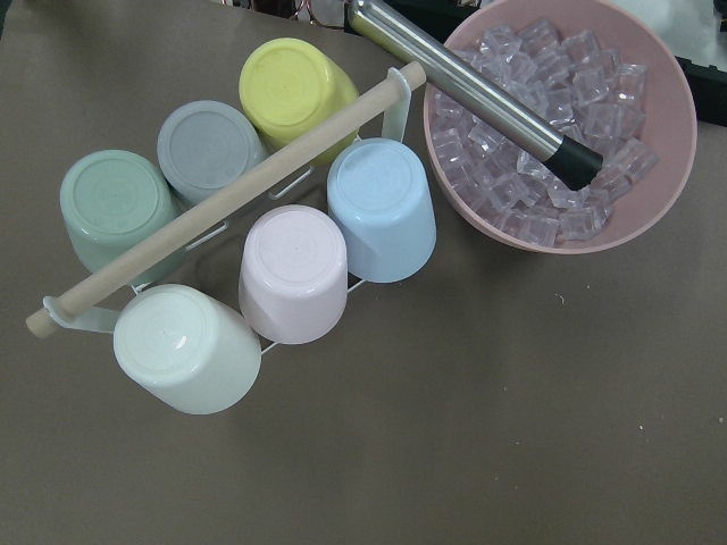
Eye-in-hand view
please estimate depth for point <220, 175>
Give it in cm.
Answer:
I'd estimate 30.2 centimeters.
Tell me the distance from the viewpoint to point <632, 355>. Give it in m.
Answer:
It's 0.453 meters away.
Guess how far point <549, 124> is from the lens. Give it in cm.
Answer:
It's 37.8 centimeters away.
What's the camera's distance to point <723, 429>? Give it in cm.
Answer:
Close to 44.7 centimeters.
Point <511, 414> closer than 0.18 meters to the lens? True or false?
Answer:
False.
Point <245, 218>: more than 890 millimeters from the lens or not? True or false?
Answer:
False.
